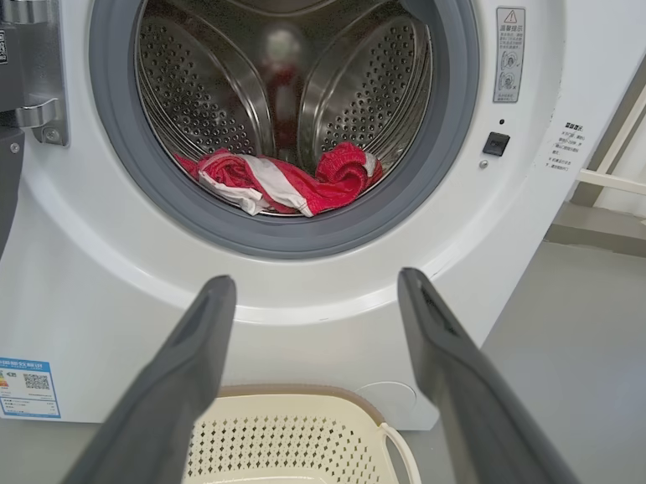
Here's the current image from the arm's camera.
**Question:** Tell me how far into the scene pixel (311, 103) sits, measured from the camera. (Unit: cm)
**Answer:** Approximately 60.6cm

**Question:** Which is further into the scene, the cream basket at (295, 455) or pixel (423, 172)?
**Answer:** The cream basket at (295, 455)

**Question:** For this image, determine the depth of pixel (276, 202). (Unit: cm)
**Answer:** Approximately 46.4cm

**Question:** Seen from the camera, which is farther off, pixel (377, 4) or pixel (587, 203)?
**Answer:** Pixel (587, 203)

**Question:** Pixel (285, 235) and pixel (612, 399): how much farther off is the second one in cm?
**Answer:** Approximately 35.9cm

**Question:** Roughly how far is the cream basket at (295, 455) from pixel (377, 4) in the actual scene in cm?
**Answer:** Approximately 59.2cm

